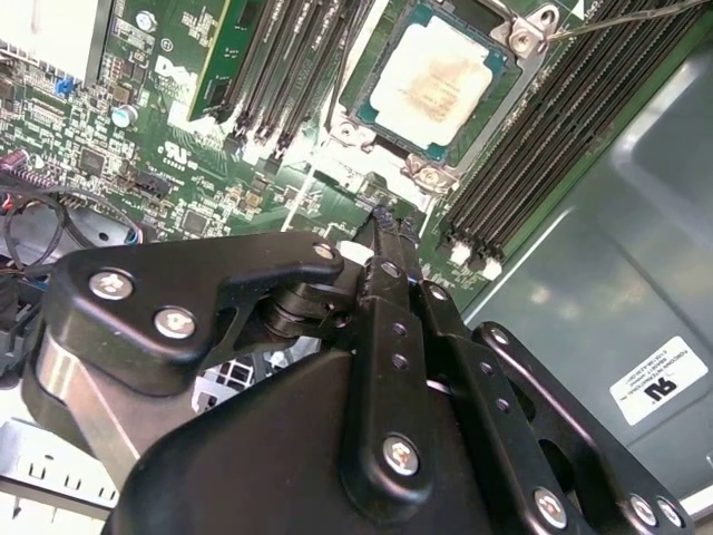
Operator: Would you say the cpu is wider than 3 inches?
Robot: No
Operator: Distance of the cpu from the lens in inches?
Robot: 7.6 inches
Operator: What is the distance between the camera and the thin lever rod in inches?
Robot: 6.7 inches
